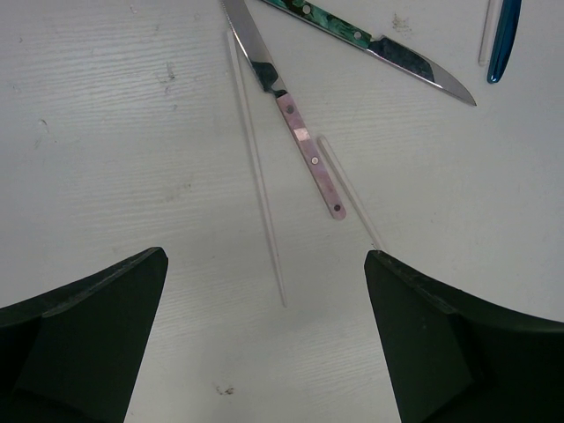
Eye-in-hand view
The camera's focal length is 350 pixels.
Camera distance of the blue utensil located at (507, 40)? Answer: I'd estimate 30.9 cm.
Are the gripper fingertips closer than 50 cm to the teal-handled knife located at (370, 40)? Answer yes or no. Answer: Yes
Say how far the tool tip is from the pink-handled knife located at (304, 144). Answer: The fingertips are 15.9 cm from the pink-handled knife located at (304, 144).
